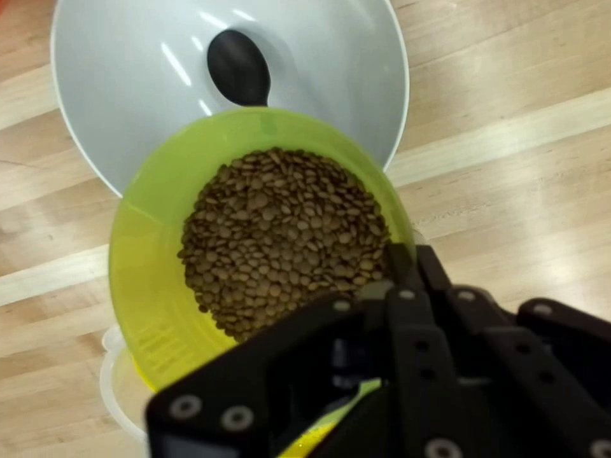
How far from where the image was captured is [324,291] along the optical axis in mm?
201

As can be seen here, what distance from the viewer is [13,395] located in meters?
0.483

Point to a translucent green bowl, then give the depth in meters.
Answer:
(141, 254), 0.202 meters

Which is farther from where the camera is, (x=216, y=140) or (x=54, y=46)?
(x=54, y=46)

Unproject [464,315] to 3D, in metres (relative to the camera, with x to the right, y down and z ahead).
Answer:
(0.040, 0.022, 0.117)

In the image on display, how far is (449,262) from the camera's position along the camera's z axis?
0.374 metres

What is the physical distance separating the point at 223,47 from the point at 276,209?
0.128 meters

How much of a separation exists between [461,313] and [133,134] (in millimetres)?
224

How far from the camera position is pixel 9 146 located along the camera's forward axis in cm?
33.4

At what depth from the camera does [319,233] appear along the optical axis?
0.656 feet

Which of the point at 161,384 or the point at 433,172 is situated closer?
the point at 161,384

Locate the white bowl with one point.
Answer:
(125, 83)

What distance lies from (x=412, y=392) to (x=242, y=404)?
3.1cm

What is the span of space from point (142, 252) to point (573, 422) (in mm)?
173

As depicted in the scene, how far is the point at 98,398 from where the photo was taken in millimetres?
482

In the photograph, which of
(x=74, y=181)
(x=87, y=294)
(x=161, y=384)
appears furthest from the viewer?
(x=87, y=294)

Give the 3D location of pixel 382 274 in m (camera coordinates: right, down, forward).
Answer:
(0.031, 0.018, 0.187)

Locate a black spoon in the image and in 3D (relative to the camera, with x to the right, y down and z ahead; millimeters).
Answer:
(238, 67), at (-39, -96, 279)

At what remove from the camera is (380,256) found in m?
0.194

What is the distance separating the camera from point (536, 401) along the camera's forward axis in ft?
0.262
